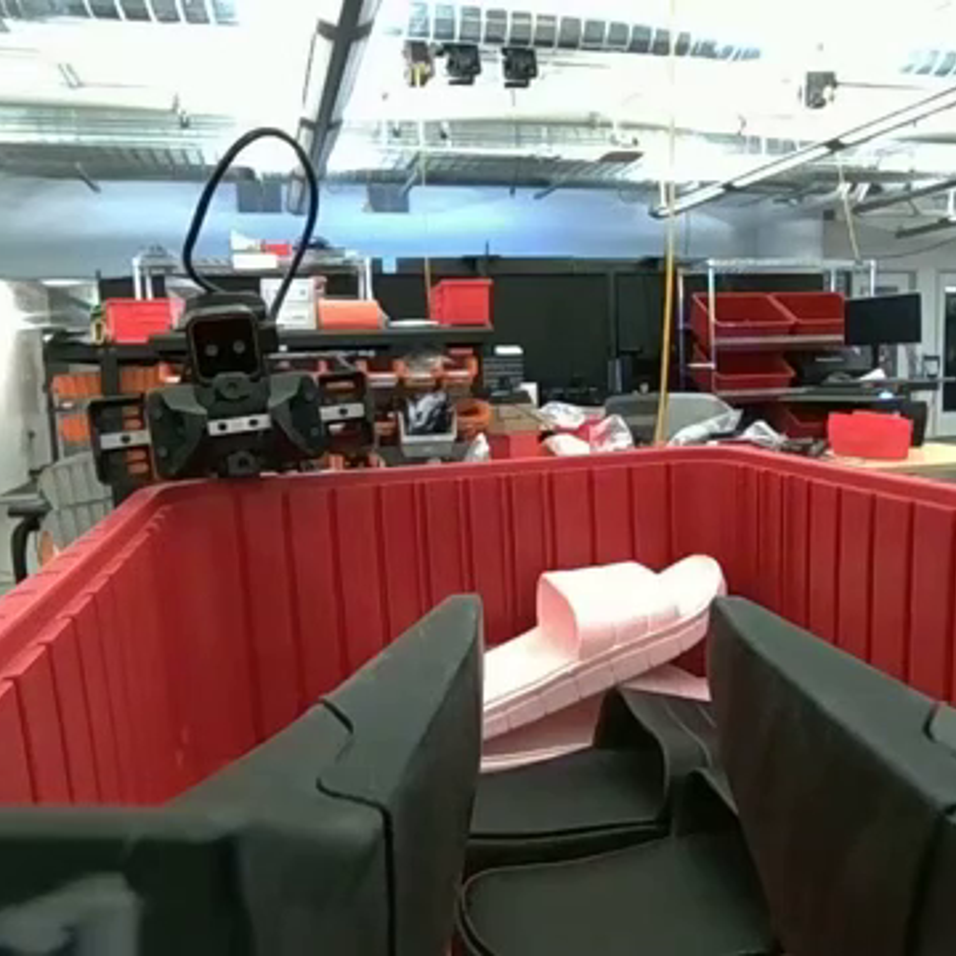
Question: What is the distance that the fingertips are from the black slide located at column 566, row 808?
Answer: ~0.382 m

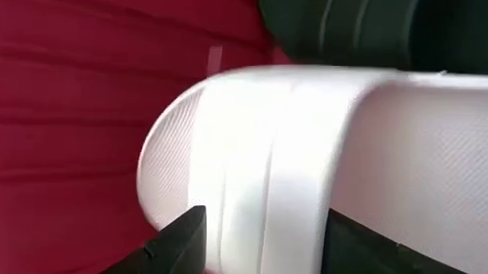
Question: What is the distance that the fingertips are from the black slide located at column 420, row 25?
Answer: ~0.115 m

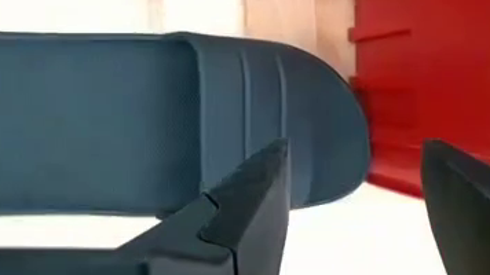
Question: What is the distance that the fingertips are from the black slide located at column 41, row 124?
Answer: ~0.166 m

